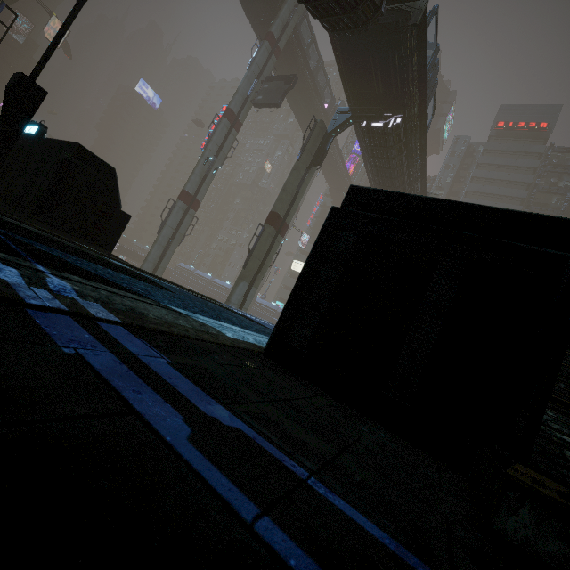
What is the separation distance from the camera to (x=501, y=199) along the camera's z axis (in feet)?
163

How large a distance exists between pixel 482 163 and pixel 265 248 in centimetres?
5359

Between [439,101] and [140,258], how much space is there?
77689 mm

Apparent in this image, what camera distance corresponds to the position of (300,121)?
44.3 meters

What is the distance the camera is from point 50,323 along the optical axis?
3.67ft

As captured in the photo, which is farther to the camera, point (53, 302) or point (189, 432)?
point (53, 302)

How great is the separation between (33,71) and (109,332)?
31.9ft

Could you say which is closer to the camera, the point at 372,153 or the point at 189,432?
the point at 189,432

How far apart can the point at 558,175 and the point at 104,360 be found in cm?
7120

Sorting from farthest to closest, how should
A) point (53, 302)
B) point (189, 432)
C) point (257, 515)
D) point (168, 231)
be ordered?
point (168, 231) → point (53, 302) → point (189, 432) → point (257, 515)

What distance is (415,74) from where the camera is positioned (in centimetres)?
1762

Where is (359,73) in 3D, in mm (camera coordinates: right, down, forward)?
(4909, -13962, 18812)

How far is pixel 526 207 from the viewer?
50.2m

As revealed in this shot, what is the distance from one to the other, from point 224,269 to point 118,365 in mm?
78392

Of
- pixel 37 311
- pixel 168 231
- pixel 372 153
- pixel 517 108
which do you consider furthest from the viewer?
pixel 517 108

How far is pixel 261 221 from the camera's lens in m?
77.4

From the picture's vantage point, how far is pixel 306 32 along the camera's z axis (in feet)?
117

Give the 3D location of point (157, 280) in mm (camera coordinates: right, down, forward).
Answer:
(-2610, -82, 5820)

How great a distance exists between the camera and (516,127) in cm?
5131

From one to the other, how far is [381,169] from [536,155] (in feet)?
148

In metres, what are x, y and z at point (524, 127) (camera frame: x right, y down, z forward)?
(42.56, -27.97, 50.72)

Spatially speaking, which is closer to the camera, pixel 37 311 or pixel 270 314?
pixel 37 311

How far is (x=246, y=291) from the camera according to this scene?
2081 centimetres
